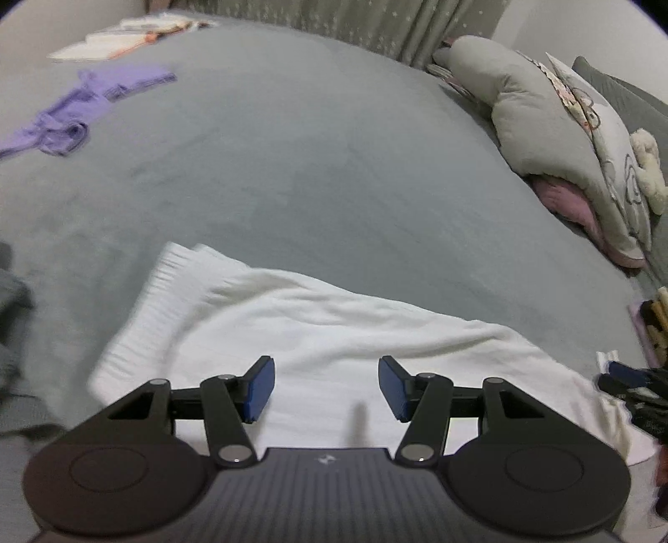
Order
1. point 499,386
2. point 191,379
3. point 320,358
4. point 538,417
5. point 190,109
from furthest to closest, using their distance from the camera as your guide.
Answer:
point 190,109 → point 320,358 → point 191,379 → point 499,386 → point 538,417

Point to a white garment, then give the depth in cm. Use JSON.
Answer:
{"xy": [334, 329], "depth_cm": 21.8}

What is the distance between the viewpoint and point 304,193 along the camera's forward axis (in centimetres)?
30.6

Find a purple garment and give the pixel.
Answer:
[70,112]

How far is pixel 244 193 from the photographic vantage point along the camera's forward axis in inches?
11.01

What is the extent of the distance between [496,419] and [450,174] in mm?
478

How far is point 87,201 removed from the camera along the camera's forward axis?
219mm

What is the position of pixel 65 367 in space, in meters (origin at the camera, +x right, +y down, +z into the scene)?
(-0.170, 0.052, 0.143)

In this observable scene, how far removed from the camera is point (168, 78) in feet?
1.349

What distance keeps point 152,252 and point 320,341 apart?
5.79 inches

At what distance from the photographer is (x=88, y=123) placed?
281 mm

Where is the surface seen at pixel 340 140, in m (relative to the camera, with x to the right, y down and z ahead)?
(0.018, -0.207, 0.402)

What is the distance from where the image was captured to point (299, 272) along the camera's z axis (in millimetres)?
245

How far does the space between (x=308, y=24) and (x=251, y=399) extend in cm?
247.7

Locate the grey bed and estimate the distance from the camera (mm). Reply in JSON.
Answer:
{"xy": [313, 166], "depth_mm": 340}

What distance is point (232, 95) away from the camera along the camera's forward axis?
413 millimetres

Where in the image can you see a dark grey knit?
(13, 301)

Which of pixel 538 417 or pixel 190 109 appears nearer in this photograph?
pixel 538 417

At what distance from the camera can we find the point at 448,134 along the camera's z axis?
23.64 inches

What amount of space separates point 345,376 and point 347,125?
1.313 feet

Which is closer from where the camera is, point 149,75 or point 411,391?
point 411,391
